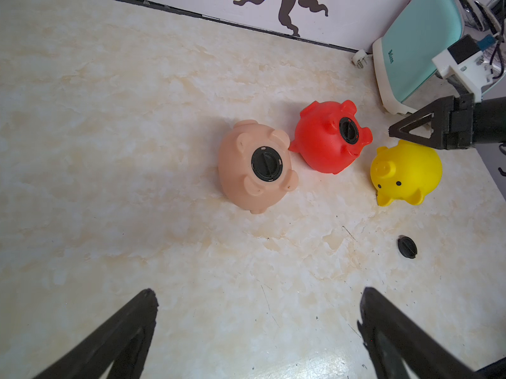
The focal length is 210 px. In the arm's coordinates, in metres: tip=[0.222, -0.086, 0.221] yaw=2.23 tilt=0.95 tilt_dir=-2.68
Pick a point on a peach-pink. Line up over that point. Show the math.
Peach-pink: pixel (256, 167)
Going straight down, the gripper lands at: (214, 296)
Gap right in the picture: about 0.030 m
Gap up in the picture: about 0.135 m
Picture right, in the arm's axes = (cos(yaw), sin(yaw)) = (cos(2.23), sin(2.23)) = (-0.612, 0.790)
Picture up, in the arm's axes = (-sin(yaw), cos(yaw)) = (-0.790, -0.612)
Move = gap right * picture right + gap up * picture up = 0.030 * (-0.612, 0.790) + 0.135 * (-0.790, -0.612) = (-0.125, -0.059) m
New position = tip + move = (0.222, -0.086) + (-0.125, -0.059) = (0.097, -0.145) m
Distance to move = sqrt((-0.125)^2 + (-0.059)^2) = 0.138 m
Lined up before moving (within 0.02 m)? 0.138 >= 0.02, so no
